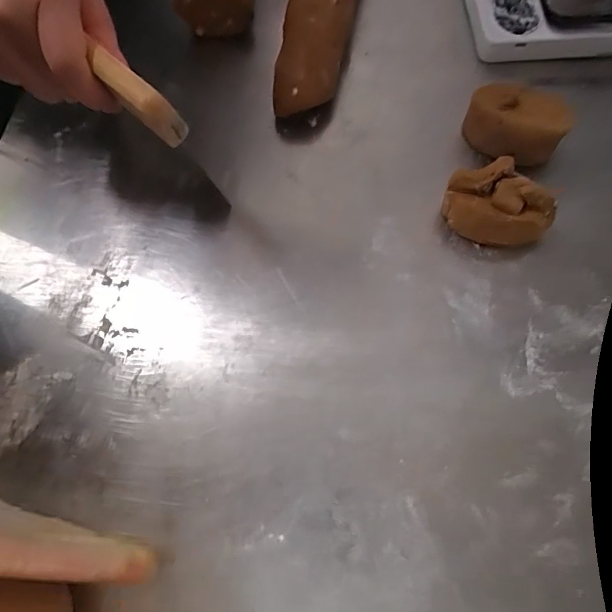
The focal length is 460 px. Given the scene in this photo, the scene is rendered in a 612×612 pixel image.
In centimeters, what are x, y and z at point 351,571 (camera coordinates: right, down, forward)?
(2.4, 14.2, 24.8)

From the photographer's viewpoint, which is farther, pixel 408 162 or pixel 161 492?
pixel 408 162

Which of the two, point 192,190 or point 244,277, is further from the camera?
point 192,190

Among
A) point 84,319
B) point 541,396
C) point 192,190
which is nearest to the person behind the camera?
point 541,396

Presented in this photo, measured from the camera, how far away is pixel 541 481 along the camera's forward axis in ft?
0.854

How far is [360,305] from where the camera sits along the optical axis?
30.5 cm

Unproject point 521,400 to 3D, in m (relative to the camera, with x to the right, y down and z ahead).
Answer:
(0.129, 0.056, 0.277)

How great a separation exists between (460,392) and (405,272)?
0.281 feet

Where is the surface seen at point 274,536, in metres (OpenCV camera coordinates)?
(-0.017, 0.128, 0.255)

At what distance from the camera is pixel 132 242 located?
32.8 cm

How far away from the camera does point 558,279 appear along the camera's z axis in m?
0.308

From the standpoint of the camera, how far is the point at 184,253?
1.064ft

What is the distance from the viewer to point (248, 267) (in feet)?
1.038

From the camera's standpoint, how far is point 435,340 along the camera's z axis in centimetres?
29.3

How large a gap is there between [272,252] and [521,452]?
0.199m

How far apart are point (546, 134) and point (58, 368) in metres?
0.366

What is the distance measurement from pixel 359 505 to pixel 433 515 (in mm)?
41

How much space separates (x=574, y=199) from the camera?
0.345 meters

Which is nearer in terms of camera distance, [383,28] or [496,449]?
[496,449]

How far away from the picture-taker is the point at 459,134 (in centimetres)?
34.8

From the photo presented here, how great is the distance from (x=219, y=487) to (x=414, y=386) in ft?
0.430

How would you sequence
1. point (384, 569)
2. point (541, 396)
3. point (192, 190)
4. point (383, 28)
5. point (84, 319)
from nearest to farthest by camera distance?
1. point (384, 569)
2. point (541, 396)
3. point (84, 319)
4. point (192, 190)
5. point (383, 28)

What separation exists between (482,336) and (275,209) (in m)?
0.168
